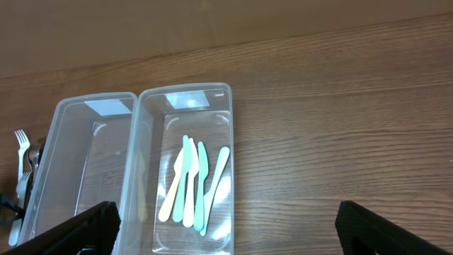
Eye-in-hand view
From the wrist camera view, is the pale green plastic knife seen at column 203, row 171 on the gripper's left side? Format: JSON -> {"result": true}
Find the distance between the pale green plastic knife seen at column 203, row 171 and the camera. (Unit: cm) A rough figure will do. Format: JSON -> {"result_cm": 47}
